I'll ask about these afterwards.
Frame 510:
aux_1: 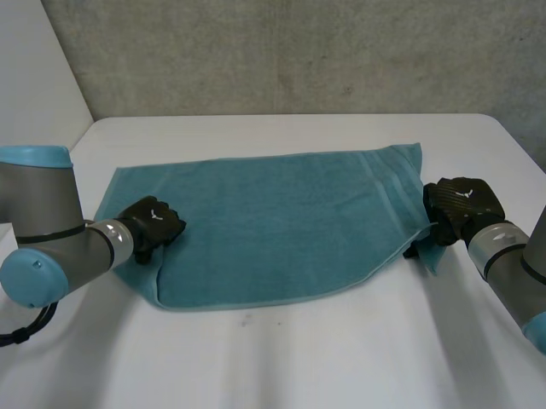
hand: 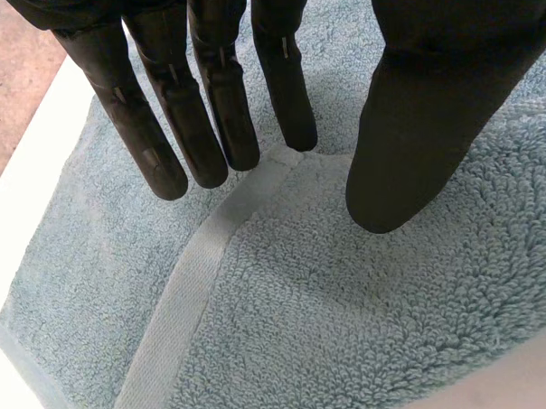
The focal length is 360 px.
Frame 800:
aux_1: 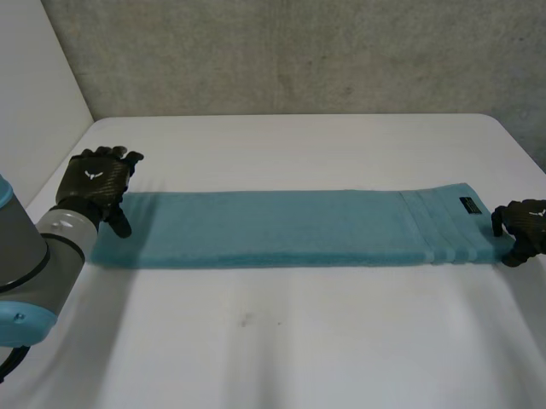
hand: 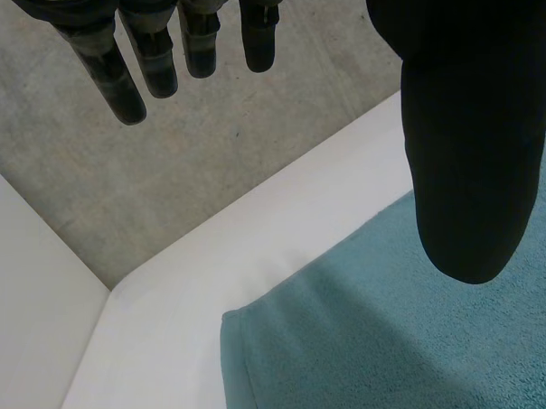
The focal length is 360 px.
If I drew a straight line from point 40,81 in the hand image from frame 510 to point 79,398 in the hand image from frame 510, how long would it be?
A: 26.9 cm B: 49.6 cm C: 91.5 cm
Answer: B
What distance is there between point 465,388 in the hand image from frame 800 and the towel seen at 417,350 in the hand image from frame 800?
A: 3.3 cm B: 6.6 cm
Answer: A
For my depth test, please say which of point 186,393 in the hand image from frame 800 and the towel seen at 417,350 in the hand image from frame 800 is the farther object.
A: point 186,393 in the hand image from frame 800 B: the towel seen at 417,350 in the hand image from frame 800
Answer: A
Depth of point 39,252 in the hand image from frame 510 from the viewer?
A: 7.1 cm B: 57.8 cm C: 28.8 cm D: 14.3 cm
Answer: C
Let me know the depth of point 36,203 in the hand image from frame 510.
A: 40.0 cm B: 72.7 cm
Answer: A
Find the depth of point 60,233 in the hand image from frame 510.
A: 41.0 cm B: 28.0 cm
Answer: B
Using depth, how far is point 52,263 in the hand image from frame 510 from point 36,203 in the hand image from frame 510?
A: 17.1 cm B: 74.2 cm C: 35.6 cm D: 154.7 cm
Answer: A
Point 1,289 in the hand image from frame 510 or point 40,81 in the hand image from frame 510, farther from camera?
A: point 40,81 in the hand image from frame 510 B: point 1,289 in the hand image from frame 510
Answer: A
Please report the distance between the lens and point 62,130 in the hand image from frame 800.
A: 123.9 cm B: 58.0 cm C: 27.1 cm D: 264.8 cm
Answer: B
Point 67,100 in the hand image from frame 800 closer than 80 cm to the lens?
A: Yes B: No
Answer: A
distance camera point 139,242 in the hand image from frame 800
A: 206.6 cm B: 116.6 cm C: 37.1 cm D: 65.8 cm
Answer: D
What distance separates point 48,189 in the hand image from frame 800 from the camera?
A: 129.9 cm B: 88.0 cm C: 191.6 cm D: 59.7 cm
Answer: D
